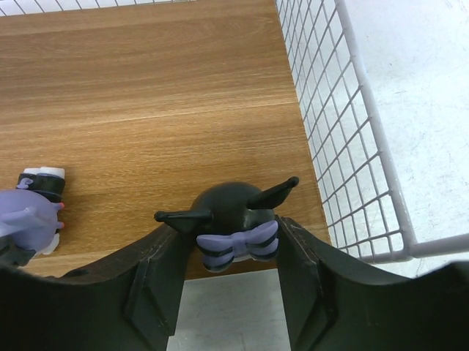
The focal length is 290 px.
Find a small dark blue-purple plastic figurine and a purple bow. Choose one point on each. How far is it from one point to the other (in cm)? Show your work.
Small dark blue-purple plastic figurine: pixel (30, 224), depth ≈ 11.7 cm
Purple bow: pixel (258, 243), depth ≈ 10.2 cm
Offset across the image ≈ 9.2 cm
Depth offset = 11.7 - 10.2 = 1.5 cm
Distance = √(offset across the image² + depth offset²) = √(9.2² + 1.5²) = 9.3 cm
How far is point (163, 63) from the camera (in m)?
0.188
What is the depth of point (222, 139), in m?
0.169
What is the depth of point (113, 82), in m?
0.182
